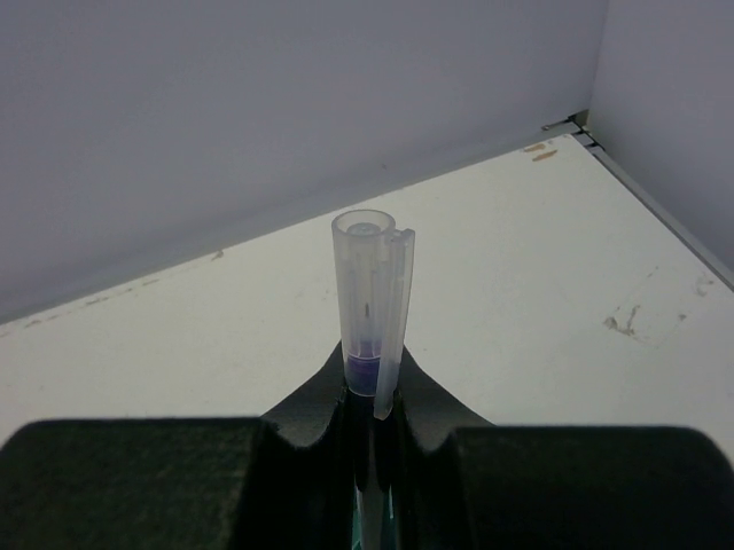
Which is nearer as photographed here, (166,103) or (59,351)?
(166,103)

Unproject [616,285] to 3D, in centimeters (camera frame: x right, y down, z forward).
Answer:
(21.5, 0.3, 40.1)

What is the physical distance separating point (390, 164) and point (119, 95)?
0.297m

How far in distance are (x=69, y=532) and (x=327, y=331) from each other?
40.5 cm

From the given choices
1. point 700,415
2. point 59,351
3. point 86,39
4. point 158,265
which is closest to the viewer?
point 700,415

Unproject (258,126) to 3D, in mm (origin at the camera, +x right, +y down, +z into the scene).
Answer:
(-125, -166, 479)

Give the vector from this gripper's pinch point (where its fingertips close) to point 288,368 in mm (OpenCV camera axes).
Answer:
(-79, 62, 266)

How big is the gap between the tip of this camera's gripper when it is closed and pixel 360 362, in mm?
41

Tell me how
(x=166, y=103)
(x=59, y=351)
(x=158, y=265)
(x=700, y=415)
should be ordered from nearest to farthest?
(x=700, y=415)
(x=166, y=103)
(x=59, y=351)
(x=158, y=265)

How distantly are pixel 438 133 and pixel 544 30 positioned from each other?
0.508ft

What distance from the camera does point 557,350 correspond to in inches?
14.71

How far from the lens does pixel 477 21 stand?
1.510ft

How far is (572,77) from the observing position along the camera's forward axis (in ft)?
1.767

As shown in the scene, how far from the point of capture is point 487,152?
0.573 meters

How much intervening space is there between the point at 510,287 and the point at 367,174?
24.0cm

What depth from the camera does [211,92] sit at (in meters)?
0.440

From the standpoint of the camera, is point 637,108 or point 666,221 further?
point 637,108

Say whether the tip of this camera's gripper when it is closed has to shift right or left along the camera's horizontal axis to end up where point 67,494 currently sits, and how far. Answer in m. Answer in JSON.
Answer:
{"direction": "left", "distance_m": 0.020}

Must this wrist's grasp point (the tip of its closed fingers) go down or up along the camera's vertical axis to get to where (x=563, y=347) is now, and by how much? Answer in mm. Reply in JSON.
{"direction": "down", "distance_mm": 37}

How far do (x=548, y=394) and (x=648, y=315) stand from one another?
114mm

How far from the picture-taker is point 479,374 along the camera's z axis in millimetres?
375

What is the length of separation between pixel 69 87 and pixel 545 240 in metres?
0.468

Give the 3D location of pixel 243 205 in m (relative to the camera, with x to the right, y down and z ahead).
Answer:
(-0.160, -0.092, 0.545)

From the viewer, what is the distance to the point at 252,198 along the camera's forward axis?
542 millimetres

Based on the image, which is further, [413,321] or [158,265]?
[158,265]

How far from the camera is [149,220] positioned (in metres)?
0.524

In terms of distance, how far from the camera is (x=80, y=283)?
558 mm
